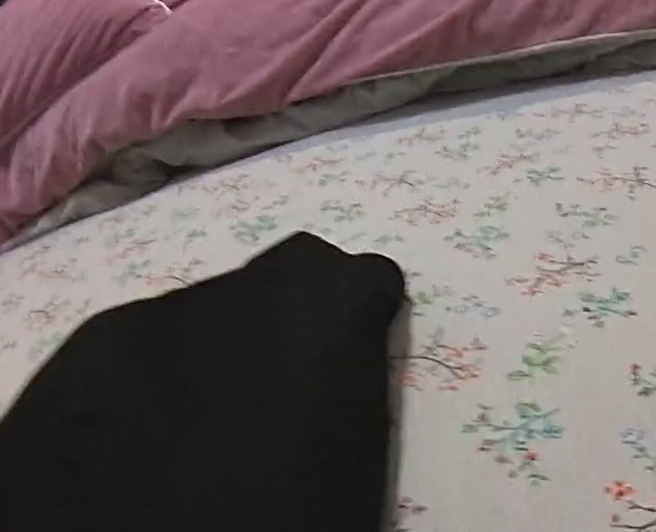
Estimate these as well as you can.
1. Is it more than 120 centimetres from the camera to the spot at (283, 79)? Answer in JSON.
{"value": false}
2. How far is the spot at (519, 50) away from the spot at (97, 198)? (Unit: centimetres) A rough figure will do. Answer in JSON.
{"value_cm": 53}
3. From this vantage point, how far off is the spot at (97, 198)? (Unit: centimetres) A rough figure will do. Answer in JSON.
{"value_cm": 79}
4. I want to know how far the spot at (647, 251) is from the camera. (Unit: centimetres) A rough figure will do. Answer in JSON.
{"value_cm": 35}
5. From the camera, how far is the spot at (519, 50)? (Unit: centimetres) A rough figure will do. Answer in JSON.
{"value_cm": 68}
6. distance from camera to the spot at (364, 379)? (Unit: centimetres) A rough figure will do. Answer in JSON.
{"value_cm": 30}
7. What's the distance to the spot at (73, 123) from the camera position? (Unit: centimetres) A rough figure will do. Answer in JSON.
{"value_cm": 75}
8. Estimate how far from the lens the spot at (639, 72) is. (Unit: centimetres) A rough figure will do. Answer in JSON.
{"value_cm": 66}
